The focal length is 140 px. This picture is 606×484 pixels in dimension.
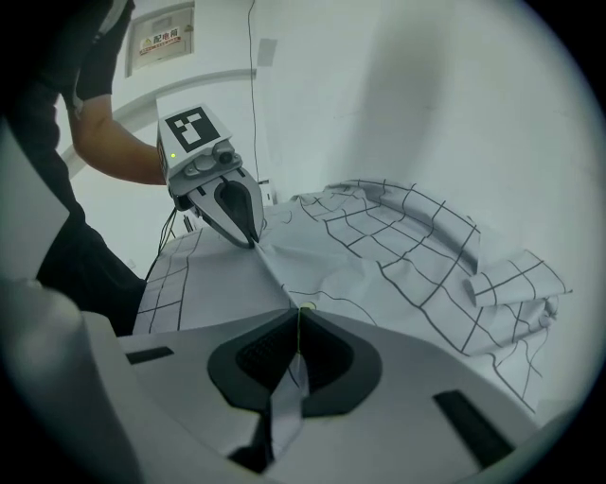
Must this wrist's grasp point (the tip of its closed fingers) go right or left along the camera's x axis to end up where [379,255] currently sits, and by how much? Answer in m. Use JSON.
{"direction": "right", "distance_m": 0.120}

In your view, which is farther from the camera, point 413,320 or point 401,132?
point 401,132

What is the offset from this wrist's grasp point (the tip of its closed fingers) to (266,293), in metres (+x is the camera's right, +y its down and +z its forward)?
(-0.039, 0.011, 0.059)

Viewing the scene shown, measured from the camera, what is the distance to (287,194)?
904mm

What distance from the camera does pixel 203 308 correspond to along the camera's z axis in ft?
0.486

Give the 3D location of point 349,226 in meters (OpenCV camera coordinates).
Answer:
(0.088, -0.029, 0.271)

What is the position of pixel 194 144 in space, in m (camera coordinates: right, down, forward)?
(-0.133, -0.118, 0.129)

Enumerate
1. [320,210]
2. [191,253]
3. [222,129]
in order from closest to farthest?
[222,129] < [191,253] < [320,210]

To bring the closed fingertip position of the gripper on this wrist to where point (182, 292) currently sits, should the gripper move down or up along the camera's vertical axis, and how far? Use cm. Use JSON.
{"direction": "down", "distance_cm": 2.4}

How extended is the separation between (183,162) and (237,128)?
95.1 cm

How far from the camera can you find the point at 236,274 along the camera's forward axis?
0.632ft

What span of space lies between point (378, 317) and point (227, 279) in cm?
19.6

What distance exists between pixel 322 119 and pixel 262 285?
612mm

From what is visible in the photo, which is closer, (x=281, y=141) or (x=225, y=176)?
(x=225, y=176)

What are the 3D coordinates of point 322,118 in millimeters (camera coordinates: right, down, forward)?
(70, -475, 455)

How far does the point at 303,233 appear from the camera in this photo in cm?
26.3

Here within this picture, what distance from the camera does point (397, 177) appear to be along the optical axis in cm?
32.2

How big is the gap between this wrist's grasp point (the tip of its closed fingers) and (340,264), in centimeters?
10.9

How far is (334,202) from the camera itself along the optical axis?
36.7 centimetres

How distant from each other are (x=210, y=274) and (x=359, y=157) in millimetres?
496

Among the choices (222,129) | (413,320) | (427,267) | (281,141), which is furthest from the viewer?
(281,141)

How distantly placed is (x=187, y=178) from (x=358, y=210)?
1.078ft

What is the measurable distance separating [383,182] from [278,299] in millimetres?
322

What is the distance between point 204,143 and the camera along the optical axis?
137 mm

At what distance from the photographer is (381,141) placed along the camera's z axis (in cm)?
32.0

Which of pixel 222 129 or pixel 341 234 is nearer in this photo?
pixel 222 129

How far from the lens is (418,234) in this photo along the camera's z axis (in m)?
0.227
